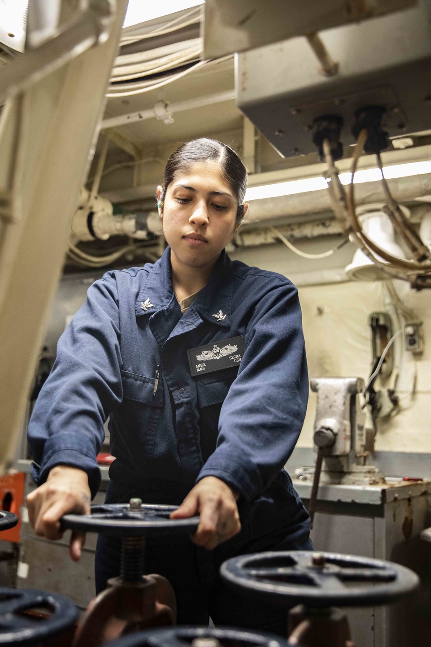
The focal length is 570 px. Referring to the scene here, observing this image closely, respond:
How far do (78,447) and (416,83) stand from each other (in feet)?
2.53

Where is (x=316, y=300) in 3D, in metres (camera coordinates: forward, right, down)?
(3.57, 0.64, -0.14)

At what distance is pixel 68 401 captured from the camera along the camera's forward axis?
106 cm

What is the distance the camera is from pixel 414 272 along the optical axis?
103cm

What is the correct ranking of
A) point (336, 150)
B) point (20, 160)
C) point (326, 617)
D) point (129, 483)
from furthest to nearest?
1. point (129, 483)
2. point (336, 150)
3. point (326, 617)
4. point (20, 160)

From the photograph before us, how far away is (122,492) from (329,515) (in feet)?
4.20

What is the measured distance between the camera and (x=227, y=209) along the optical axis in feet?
4.43

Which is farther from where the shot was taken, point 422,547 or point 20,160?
point 422,547

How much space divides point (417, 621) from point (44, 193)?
2.42m

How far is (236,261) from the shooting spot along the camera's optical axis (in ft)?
4.75

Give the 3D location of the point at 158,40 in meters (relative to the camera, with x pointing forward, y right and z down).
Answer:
(2.17, -0.22, -1.07)

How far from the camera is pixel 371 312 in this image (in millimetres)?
3366

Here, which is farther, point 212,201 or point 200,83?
point 200,83

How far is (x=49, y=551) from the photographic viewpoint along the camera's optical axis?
2.86 m

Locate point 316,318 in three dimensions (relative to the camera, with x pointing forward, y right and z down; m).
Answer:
(3.56, 0.63, -0.03)

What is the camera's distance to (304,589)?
67 cm

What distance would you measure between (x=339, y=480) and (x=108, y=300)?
1473 mm

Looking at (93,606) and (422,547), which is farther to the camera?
(422,547)

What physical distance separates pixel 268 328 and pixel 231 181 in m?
0.42

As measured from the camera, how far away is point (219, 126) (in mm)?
3729

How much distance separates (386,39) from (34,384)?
10.9 feet

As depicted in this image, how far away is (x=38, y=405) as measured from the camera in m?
1.09

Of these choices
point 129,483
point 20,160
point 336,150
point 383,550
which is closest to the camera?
point 20,160
